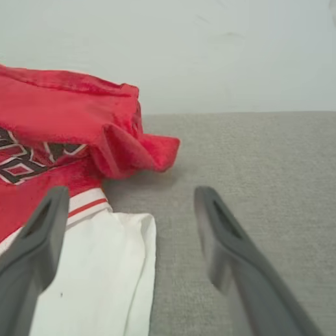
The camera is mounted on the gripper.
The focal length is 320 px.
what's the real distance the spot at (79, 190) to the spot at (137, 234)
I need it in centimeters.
5.7 centimeters.
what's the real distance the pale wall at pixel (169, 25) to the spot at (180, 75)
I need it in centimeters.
8.6 centimeters.
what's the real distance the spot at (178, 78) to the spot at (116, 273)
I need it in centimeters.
45.1 centimeters.
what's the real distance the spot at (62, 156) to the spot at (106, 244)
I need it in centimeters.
8.1 centimeters.
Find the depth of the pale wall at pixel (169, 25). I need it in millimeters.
535 millimeters.
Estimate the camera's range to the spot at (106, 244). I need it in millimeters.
209 millimeters.
